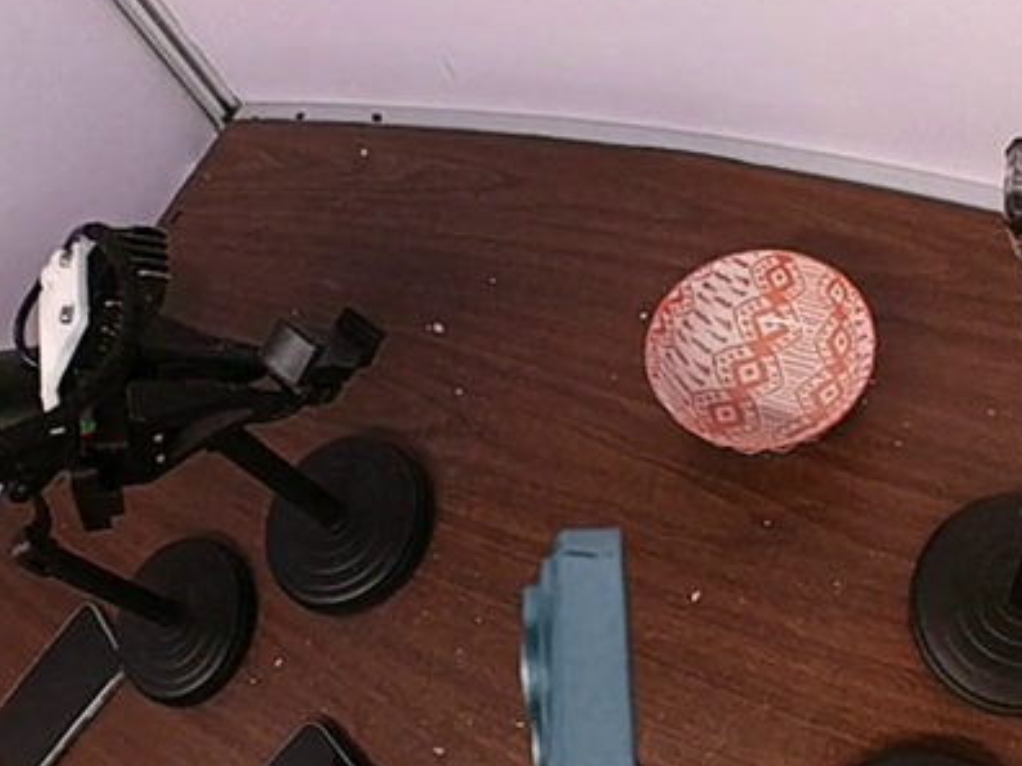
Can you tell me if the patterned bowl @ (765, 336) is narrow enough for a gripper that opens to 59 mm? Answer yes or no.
no
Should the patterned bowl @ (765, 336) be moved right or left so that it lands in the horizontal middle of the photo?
left
